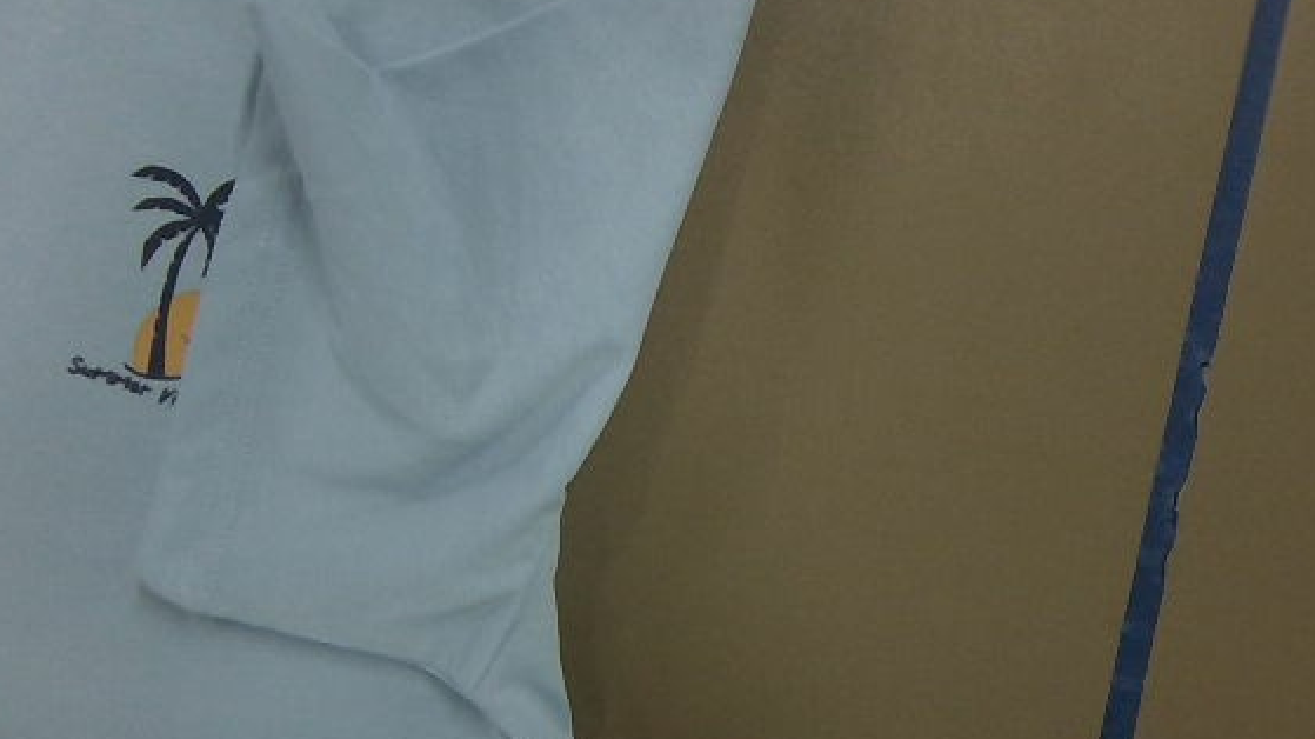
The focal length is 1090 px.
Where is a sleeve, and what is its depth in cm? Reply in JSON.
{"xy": [452, 224], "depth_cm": 31.0}
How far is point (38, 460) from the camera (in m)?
0.306
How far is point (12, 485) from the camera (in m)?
0.306
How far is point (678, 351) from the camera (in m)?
0.317
